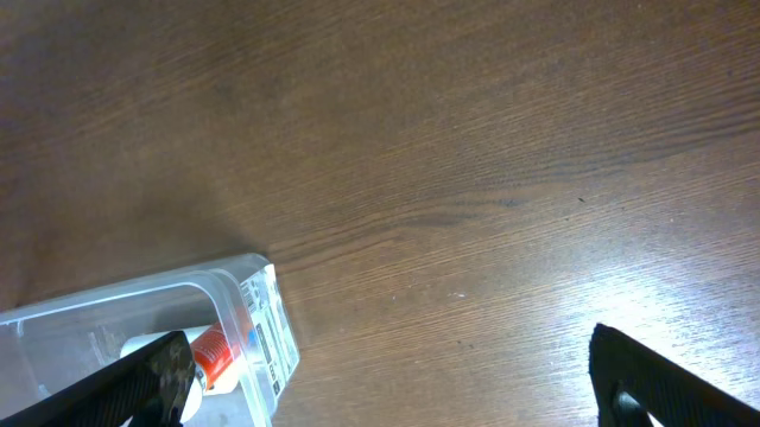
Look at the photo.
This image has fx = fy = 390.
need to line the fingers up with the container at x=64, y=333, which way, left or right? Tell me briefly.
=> Going by the photo, left.
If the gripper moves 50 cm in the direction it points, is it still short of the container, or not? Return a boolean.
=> False
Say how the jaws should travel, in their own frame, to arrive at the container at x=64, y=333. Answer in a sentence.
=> It's 31.3 cm left, 19.8 cm down and 22.2 cm forward in the gripper's frame.
